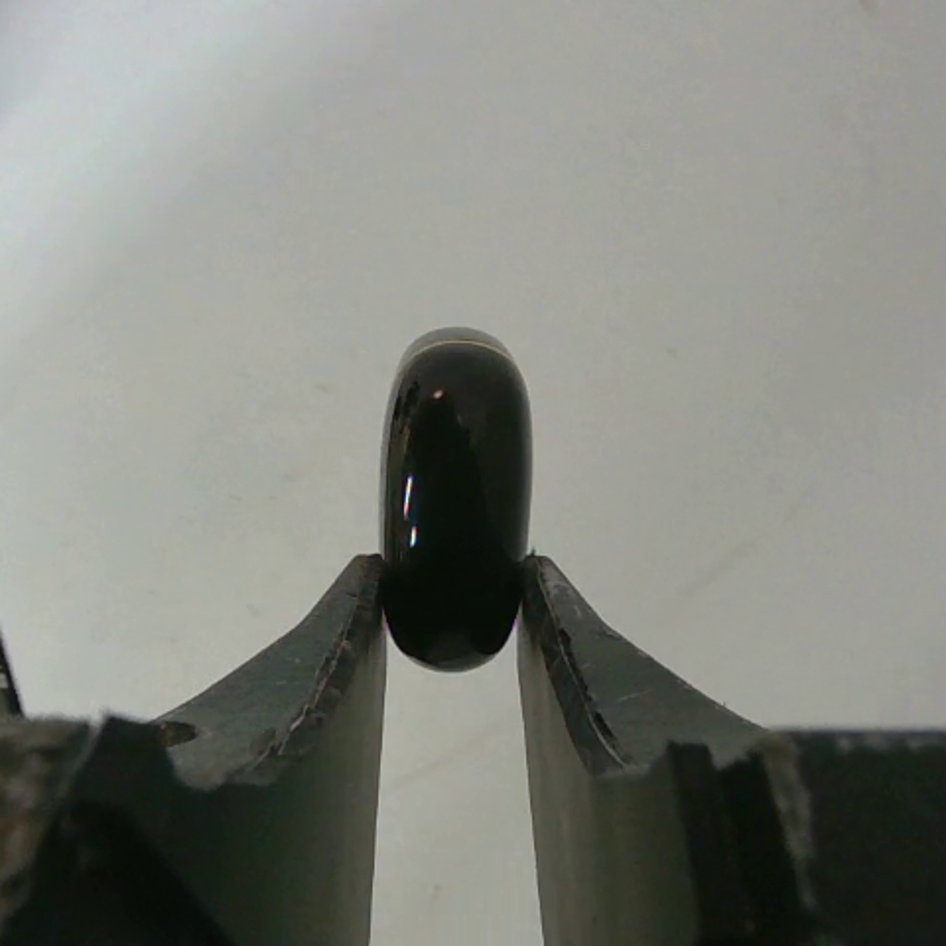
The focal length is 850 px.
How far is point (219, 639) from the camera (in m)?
0.361
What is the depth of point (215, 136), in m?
0.390
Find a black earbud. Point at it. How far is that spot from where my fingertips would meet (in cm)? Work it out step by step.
Where the fingertips would meet: at (455, 574), depth ≈ 14.9 cm
Black earbud: at (460, 418), depth ≈ 11.8 cm
Forward = object depth - fingertip depth = 11.8 - 14.9 = -3.1 cm
Right of the fingertips ≈ 0.1 cm
Down from the fingertips ≈ -2.5 cm
Total distance = √(forward² + right² + down²) = √((-3.1)² + 0.1² + (-2.5)²) = 4.0 cm
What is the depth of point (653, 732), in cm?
7.4
